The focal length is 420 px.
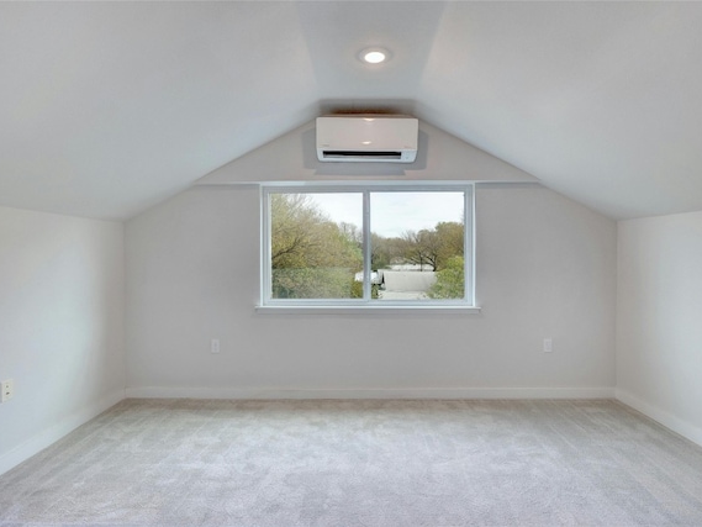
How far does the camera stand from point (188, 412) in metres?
3.14

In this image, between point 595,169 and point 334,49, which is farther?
point 595,169

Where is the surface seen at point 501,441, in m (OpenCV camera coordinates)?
(0.94, 1.10, 2.59)

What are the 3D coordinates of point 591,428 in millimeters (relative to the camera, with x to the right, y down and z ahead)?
(1595, 1095, 2750)

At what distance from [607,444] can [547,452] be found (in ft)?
1.37

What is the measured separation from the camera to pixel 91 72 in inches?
67.3

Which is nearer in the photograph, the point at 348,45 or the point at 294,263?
the point at 348,45

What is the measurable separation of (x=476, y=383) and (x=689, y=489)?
1544 millimetres

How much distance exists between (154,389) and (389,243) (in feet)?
7.52

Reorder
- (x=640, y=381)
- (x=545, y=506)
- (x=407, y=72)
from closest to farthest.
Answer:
(x=545, y=506)
(x=407, y=72)
(x=640, y=381)

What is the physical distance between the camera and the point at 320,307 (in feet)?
11.4

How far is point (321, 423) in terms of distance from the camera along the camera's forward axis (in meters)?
2.90

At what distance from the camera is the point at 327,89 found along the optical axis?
266cm

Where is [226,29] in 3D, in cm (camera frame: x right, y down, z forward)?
(-53, -101, 181)

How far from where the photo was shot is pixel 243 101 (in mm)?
2444

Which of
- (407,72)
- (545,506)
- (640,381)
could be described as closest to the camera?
(545,506)

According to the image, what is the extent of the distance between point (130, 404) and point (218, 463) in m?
1.40

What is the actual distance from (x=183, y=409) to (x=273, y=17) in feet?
9.00

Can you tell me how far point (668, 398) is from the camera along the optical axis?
2808mm

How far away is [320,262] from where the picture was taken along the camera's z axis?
11.9ft

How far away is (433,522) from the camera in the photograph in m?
1.80

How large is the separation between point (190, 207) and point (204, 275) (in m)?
0.57
